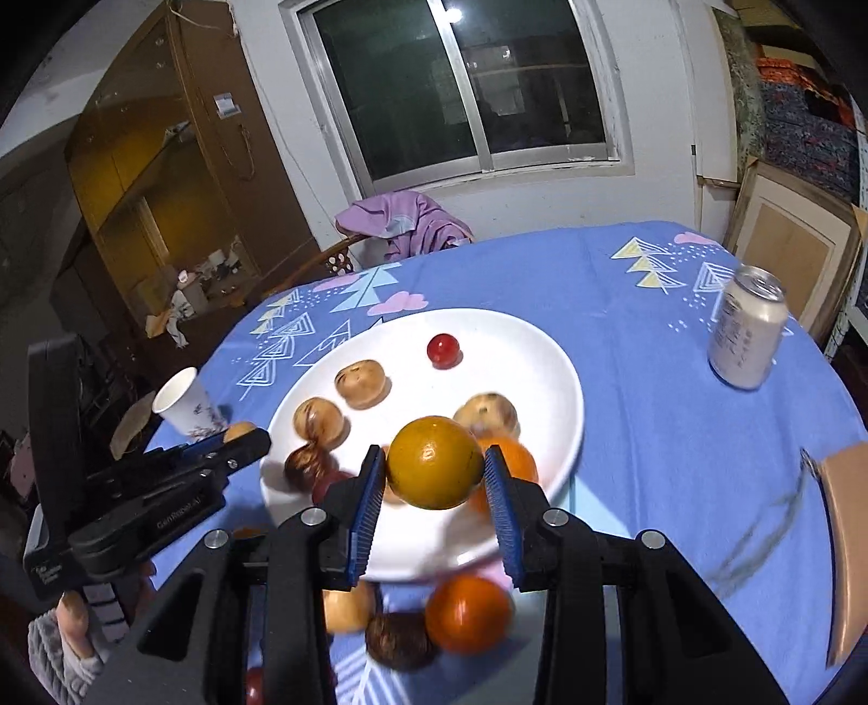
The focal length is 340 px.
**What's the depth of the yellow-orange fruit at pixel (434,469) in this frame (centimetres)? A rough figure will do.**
11

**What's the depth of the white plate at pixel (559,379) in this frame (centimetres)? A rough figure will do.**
24

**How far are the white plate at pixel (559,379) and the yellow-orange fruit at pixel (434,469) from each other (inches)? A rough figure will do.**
6

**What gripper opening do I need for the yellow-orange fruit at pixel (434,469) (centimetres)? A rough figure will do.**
4

